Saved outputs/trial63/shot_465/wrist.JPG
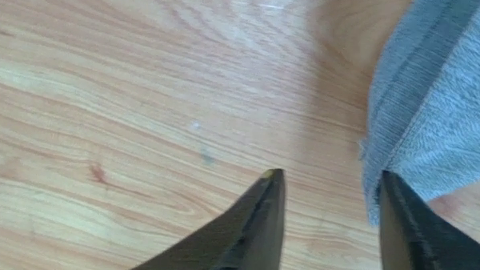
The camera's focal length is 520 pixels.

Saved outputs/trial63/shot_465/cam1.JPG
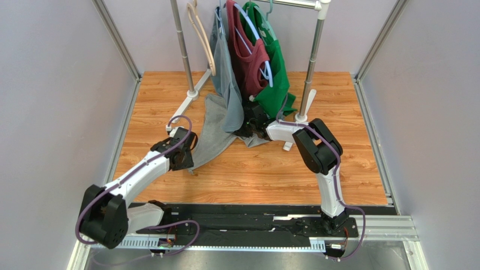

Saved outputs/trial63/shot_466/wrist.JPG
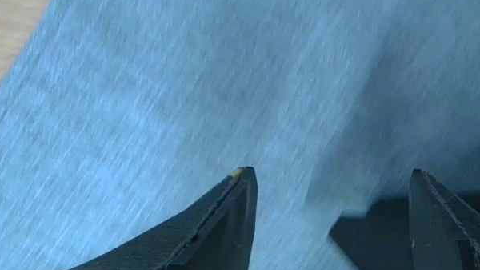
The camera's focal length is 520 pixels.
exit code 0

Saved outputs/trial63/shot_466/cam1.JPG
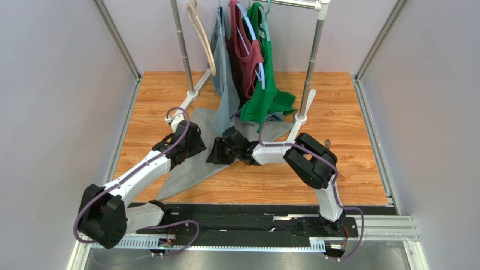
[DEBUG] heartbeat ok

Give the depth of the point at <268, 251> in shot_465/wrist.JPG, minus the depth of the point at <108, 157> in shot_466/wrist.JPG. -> -4.0 inches.
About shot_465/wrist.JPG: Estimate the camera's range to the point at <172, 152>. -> 8.0 inches.
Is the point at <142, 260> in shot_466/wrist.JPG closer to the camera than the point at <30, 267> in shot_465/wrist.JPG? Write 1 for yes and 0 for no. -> 1
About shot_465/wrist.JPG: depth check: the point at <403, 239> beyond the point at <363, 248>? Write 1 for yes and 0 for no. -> 0
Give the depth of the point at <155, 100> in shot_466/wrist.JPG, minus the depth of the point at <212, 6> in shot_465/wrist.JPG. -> 1.6 inches.
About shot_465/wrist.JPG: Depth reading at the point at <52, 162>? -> 8.6 inches.
